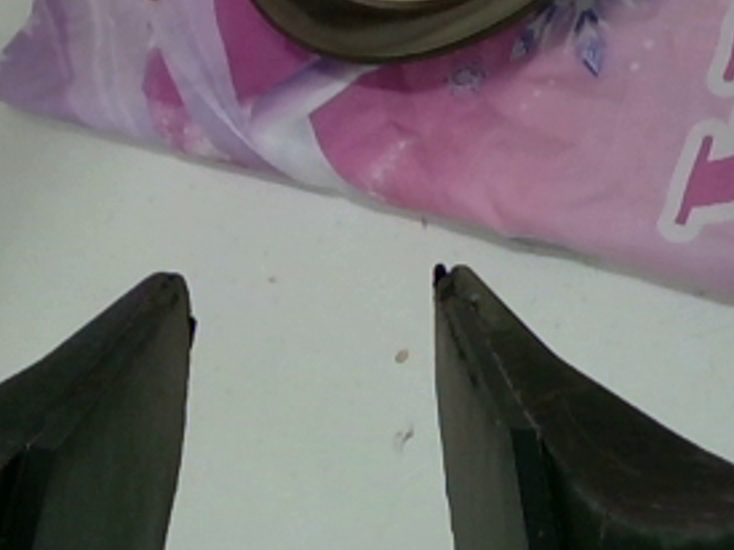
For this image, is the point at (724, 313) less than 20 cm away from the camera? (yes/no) No
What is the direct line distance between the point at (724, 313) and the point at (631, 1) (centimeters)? approx 10.1 cm
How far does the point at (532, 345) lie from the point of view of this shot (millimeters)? Roughly 113 mm.
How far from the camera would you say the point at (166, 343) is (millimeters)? I'd estimate 127 mm.
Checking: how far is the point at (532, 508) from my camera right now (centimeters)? The camera is 7.3 cm from the point at (532, 508).
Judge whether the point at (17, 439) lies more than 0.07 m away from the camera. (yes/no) Yes
